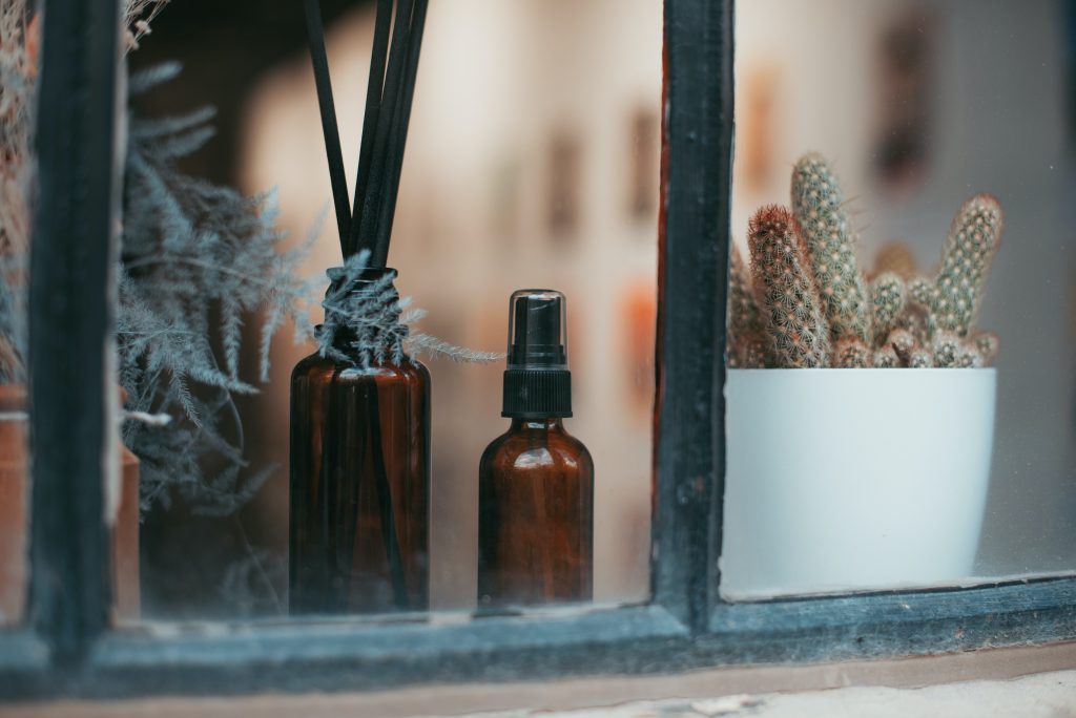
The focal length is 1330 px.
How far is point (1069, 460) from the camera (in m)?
0.543
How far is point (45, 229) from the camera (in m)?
0.392
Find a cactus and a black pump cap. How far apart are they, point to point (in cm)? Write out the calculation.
Cactus: at (841, 298), depth ≈ 52.3 cm
Black pump cap: at (537, 357), depth ≈ 49.8 cm
Difference in the image plane ≈ 12.2 cm
Depth difference = 52.3 − 49.8 = 2.5 cm
Straight-line distance = √(difference in the image plane² + depth difference²) = √(12.2² + 2.5²) = 12.5 cm
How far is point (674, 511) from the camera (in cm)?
43.6
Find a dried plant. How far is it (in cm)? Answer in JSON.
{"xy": [193, 309], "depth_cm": 46.0}
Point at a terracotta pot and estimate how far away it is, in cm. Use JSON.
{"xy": [127, 543], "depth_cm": 43.1}
